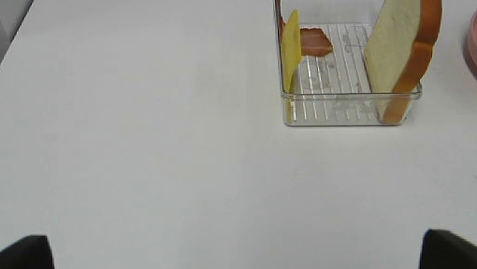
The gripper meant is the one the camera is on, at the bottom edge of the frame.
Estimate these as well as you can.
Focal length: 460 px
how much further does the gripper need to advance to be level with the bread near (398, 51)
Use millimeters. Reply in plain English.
Roughly 336 mm ahead of the tips.

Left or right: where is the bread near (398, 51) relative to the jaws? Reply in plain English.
Right, I think.

